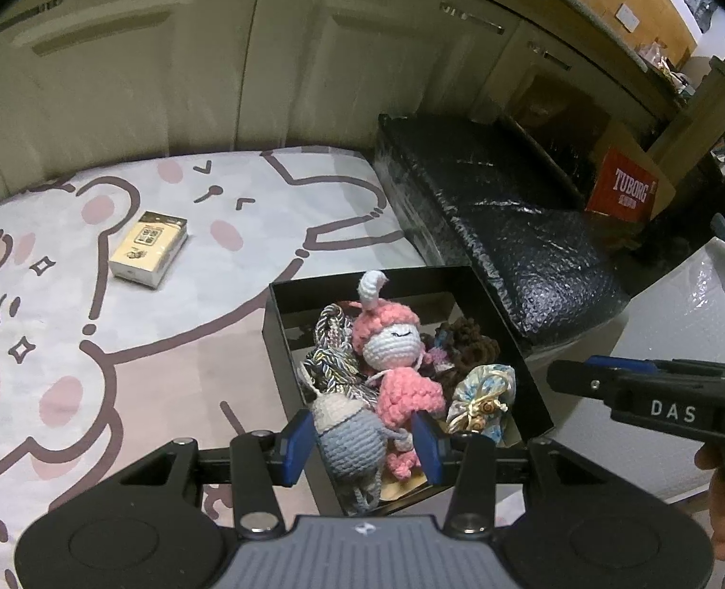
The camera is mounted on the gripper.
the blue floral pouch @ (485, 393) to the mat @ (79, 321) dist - 35.3 cm
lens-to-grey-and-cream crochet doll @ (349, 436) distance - 21.5 cm
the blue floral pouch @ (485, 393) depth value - 24.8 cm
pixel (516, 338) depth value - 29.6 cm
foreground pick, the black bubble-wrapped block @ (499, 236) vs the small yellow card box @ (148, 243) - The small yellow card box
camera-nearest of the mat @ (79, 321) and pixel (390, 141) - The mat @ (79, 321)
